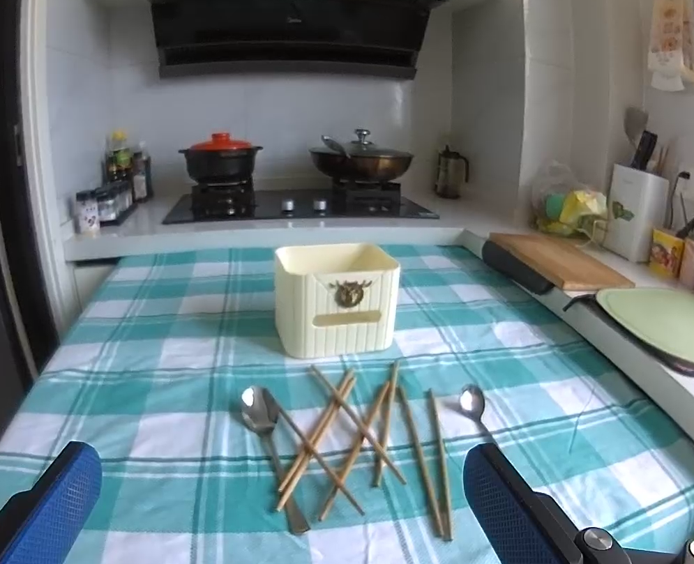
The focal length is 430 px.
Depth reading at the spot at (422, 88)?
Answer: about 60.8 in
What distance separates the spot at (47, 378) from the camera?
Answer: about 19.1 in
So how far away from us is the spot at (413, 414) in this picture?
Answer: about 19.4 in
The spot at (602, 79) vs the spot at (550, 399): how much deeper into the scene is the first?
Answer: about 18.7 in
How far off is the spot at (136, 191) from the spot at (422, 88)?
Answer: about 44.1 in
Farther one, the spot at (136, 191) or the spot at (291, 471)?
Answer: the spot at (136, 191)
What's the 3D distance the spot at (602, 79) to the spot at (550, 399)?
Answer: about 39.9 in
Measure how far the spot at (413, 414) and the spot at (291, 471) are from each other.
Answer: about 6.8 in
